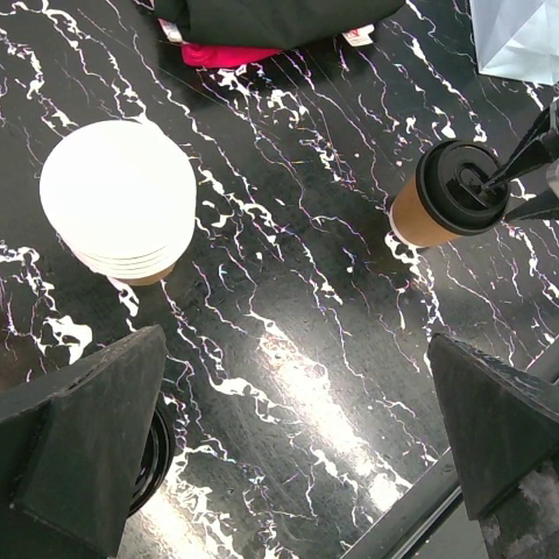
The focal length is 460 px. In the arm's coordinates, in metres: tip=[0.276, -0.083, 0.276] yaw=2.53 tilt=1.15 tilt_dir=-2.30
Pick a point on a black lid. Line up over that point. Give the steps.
Black lid: at (452, 171)
Going straight down, the gripper lands at: (228, 382)
Offset right in the image: about 0.168 m
Offset up in the image: about 0.172 m
Image right, in the arm's axes = (cos(yaw), sin(yaw)) = (cos(2.53), sin(2.53)) = (-0.819, 0.574)
Image up, in the arm's axes = (-sin(yaw), cos(yaw)) = (-0.574, -0.819)
Move = offset right * image right + offset up * image up = 0.168 * (-0.819, 0.574) + 0.172 * (-0.574, -0.819) = (-0.236, -0.044) m
Goal = tip + move = (0.276, -0.083) + (-0.236, -0.044) = (0.040, -0.127) m
Length of the move = sqrt((-0.236)^2 + (-0.044)^2) = 0.240 m
Lined up to begin with (within 0.02 m)? 0.240 >= 0.02, so no
